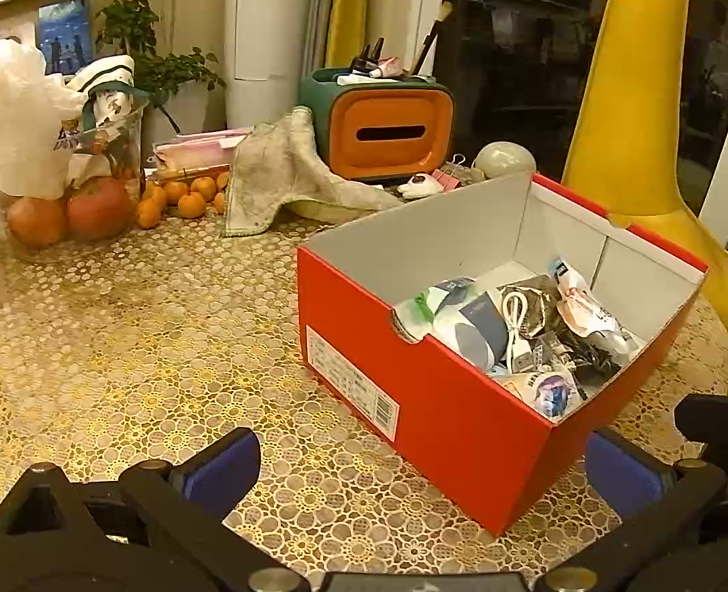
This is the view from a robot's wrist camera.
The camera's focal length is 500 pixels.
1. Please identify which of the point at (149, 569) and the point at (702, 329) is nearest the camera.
point at (149, 569)
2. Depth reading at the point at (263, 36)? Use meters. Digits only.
1.561
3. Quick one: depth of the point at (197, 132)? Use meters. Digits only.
1.694
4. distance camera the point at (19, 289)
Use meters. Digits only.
0.465
